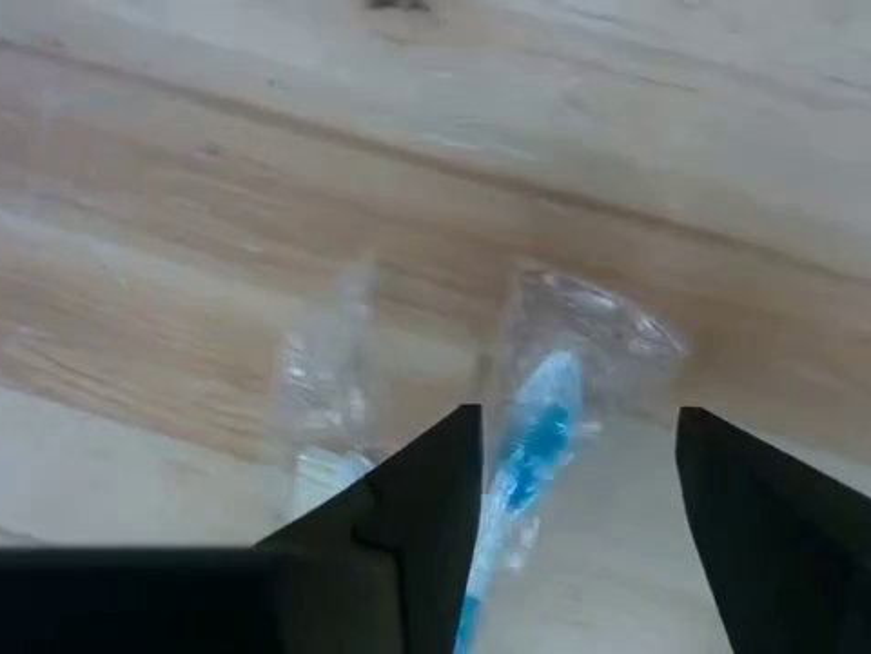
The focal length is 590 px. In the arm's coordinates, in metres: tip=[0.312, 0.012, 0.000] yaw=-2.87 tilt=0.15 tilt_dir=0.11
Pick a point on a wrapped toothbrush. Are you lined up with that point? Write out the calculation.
Wrapped toothbrush: pixel (538, 422)
Where the gripper would land: (585, 394)
Gap right in the image ≈ -0.010 m
Gap up in the image ≈ -0.007 m
Image right, in the arm's axes = (cos(yaw), sin(yaw)) = (cos(-2.87), sin(-2.87)) = (-0.963, -0.268)
Image up, in the arm's axes = (-sin(yaw), cos(yaw)) = (0.268, -0.963)
Move = gap right · image right + gap up · image up = -0.010 · (-0.963, -0.268) + (-0.007) · (0.268, -0.963) = (0.008, 0.009) m
Goal = tip + move = (0.312, 0.012) + (0.008, 0.009) = (0.320, 0.021) m
Distance to move = √(0.008² + 0.009²) = 0.012 m
Lined up (within 0.02 m)? 0.012 < 0.02, so yes
